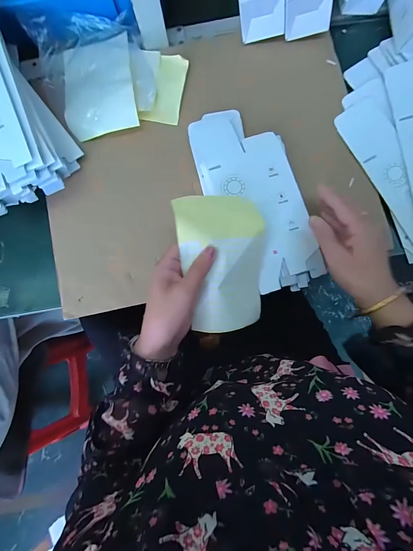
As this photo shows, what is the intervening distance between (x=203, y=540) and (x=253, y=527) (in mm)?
32

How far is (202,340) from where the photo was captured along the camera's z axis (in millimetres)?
680

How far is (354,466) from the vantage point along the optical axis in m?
0.181

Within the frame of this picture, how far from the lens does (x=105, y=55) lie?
449mm

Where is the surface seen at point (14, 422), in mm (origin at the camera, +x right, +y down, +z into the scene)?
(-465, 357, 672)

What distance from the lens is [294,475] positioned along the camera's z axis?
18.5 cm

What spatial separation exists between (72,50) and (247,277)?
47.5cm

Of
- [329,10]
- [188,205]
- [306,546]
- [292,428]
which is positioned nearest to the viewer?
[306,546]

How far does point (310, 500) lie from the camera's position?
0.167 meters

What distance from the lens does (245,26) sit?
1.421 ft

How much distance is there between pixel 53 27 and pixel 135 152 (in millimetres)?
242

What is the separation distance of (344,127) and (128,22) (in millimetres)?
401

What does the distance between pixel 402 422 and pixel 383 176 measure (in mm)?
356

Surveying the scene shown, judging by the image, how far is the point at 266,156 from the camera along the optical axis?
0.411 m

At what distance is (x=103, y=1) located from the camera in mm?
453

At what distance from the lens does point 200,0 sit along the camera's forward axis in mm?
598

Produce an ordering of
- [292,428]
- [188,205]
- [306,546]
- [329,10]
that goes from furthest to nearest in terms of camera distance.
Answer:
[329,10] → [188,205] → [292,428] → [306,546]

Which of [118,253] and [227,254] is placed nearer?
[227,254]

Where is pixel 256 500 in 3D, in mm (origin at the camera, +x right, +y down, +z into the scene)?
(29, 131, 162)

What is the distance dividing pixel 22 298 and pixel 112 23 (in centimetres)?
48.0

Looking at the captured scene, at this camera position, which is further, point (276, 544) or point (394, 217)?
point (394, 217)

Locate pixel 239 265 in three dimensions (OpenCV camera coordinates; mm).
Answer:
(45, -14, 380)

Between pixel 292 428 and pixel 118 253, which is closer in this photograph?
pixel 292 428
